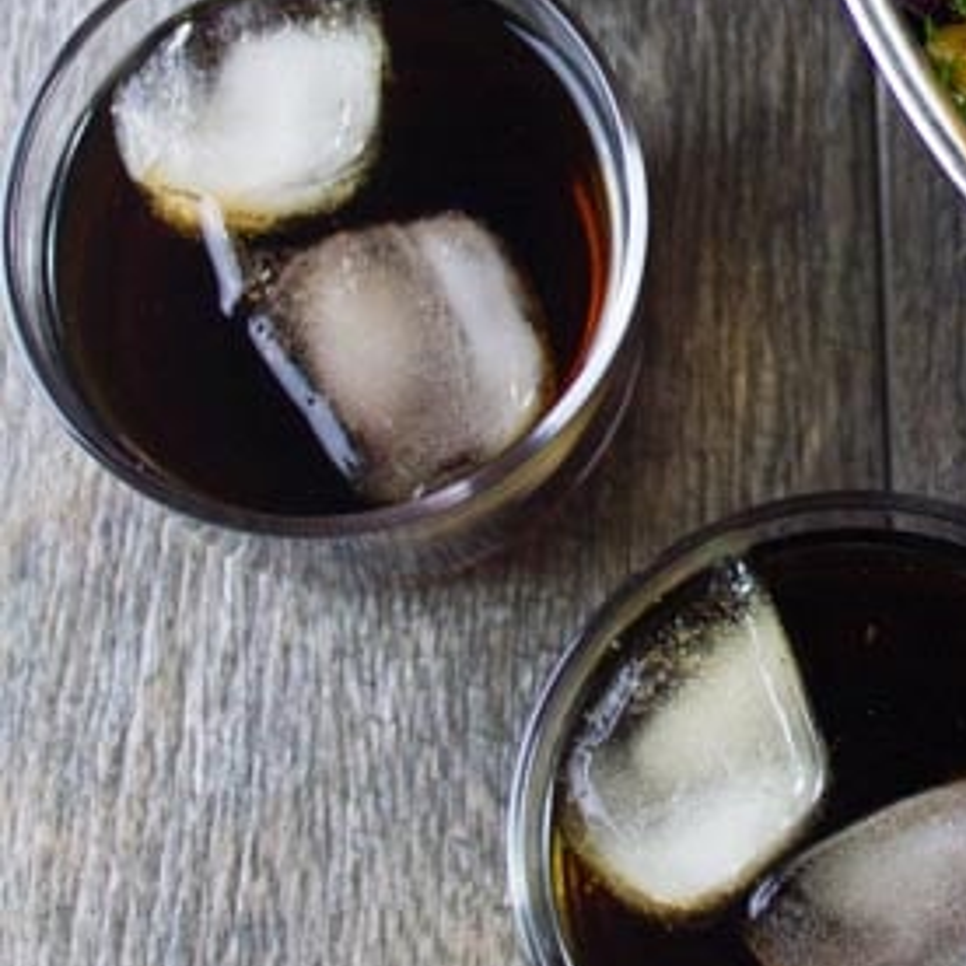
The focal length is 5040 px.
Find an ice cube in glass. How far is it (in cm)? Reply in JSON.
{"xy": [698, 754], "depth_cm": 66.9}
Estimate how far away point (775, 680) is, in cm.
67.3
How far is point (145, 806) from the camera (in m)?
0.694
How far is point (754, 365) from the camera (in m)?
0.716
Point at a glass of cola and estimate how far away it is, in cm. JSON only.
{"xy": [855, 838], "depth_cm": 66.6}
